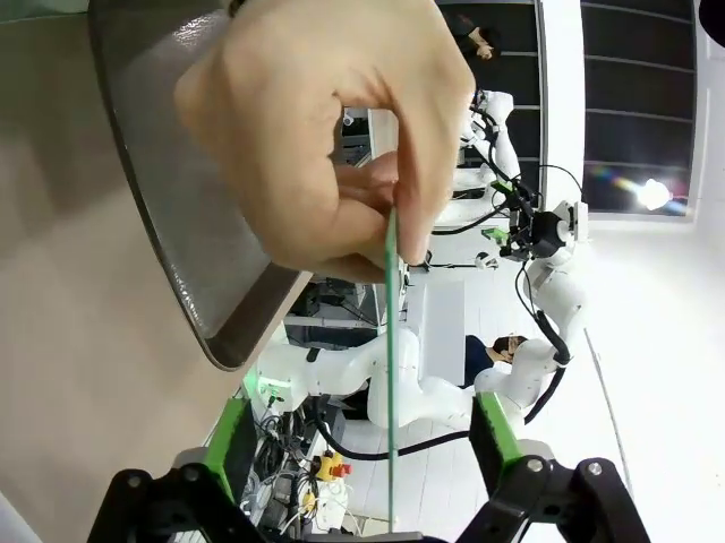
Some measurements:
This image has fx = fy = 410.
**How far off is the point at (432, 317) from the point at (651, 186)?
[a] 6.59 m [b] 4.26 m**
b

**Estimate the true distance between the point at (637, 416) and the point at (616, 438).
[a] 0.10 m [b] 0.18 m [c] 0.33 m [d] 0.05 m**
c

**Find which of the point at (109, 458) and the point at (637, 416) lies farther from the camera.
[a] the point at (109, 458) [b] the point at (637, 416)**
b

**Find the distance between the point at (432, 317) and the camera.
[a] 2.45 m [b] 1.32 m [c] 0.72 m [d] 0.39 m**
a

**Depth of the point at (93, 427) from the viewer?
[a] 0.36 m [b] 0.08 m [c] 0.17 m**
a

